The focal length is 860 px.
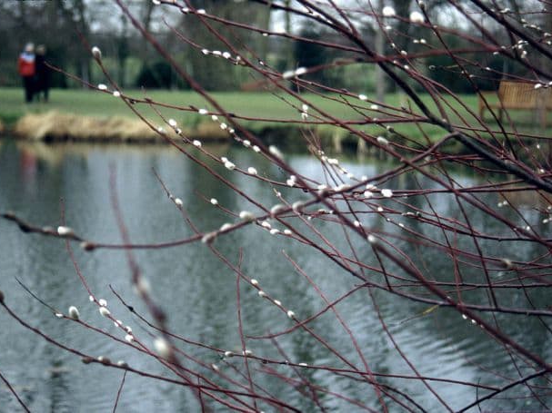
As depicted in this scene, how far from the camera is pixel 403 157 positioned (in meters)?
1.50

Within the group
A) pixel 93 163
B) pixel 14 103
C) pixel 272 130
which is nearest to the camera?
pixel 93 163

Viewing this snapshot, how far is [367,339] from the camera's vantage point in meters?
6.89

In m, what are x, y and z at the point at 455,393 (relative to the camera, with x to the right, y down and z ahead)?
(1.20, 1.26, 5.78)

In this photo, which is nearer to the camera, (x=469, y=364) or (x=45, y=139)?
(x=469, y=364)

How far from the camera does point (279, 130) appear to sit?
2164cm

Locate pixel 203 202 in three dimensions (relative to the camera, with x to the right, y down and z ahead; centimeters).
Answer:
(-108, -5, 1287)

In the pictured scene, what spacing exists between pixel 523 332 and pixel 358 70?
22.2 m

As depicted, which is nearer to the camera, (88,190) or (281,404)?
(281,404)

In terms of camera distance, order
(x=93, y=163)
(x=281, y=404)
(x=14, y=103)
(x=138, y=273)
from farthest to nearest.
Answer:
1. (x=14, y=103)
2. (x=93, y=163)
3. (x=281, y=404)
4. (x=138, y=273)

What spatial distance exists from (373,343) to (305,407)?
131 centimetres

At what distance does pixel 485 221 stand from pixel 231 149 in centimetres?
1038

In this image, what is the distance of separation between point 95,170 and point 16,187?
9.08 ft

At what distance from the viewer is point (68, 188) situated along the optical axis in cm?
1433

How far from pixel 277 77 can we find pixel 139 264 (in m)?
7.41

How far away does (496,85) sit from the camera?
2776 millimetres

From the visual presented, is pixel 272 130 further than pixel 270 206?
Yes

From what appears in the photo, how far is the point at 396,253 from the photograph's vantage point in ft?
32.0

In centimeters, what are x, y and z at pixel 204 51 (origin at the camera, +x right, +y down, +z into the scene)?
(-18, -39, 218)

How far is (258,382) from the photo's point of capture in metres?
6.02

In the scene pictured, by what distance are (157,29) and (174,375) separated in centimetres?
3111

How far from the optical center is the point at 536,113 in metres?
16.3

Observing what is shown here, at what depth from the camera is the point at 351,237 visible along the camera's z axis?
400 inches
